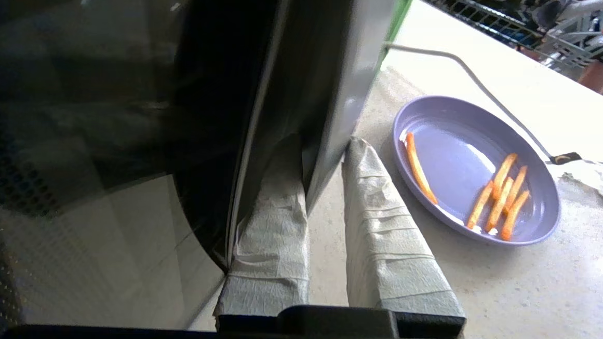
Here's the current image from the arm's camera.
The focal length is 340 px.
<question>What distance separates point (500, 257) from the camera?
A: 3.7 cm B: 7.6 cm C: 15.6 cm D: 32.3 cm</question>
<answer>D</answer>
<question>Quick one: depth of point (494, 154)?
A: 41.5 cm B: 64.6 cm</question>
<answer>A</answer>
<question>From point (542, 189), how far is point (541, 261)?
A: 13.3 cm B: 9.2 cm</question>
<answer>B</answer>
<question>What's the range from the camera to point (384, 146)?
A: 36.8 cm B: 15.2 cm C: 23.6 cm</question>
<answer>A</answer>
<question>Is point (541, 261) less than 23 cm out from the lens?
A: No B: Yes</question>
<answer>A</answer>
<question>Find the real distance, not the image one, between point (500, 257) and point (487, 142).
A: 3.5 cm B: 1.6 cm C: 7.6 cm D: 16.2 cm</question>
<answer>D</answer>
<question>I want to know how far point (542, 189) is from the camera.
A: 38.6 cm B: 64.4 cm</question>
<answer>A</answer>
